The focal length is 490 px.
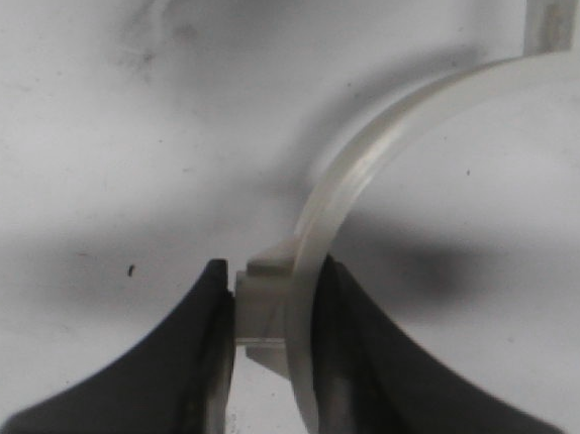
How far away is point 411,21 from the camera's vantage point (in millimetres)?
139

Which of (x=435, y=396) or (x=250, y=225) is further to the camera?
(x=250, y=225)

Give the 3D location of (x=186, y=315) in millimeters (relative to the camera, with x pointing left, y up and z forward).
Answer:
(20, -19, 97)

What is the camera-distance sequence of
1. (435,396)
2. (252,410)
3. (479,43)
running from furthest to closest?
(252,410), (479,43), (435,396)

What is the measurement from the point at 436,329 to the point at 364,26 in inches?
3.93

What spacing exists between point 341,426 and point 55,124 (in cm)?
10.4

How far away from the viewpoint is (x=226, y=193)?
146mm

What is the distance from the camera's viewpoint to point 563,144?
157mm

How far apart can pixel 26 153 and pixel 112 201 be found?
26mm

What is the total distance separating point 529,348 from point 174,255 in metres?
0.125

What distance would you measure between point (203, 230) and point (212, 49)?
52 millimetres

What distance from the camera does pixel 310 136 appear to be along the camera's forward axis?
144 mm

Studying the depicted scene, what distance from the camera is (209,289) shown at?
0.359 feet

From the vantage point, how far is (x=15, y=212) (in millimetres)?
138

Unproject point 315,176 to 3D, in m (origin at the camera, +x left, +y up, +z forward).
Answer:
(-0.008, 0.012, 0.148)

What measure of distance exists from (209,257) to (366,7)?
0.281 feet

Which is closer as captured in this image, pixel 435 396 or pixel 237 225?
pixel 435 396

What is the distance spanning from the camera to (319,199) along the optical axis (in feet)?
0.399

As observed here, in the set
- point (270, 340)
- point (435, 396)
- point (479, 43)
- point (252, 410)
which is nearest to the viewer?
point (435, 396)

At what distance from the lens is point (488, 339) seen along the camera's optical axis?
0.173 m

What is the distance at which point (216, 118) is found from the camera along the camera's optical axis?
0.139m

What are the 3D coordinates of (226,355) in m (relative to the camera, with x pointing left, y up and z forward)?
(0.014, -0.030, 0.110)

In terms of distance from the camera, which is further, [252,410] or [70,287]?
[252,410]
